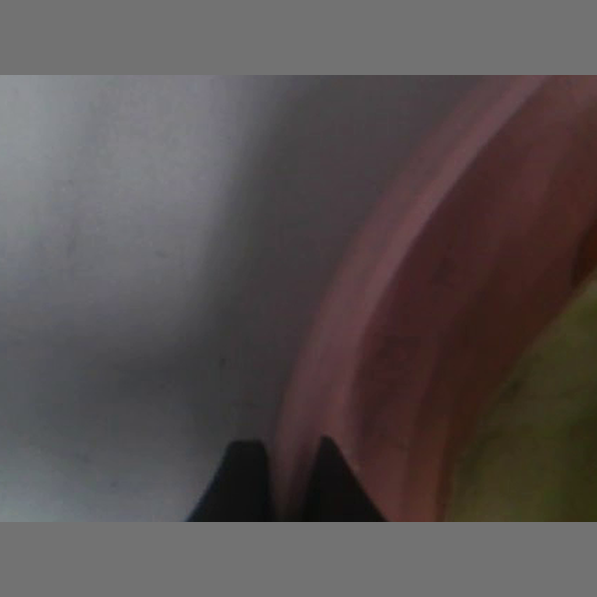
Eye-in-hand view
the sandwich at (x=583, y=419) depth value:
114 millimetres
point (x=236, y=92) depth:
112 millimetres
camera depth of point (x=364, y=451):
120 millimetres
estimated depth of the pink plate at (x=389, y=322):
115 millimetres
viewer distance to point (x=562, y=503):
115 millimetres
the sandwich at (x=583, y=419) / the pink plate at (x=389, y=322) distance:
35 millimetres
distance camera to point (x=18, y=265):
112 millimetres
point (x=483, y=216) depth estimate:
113 millimetres
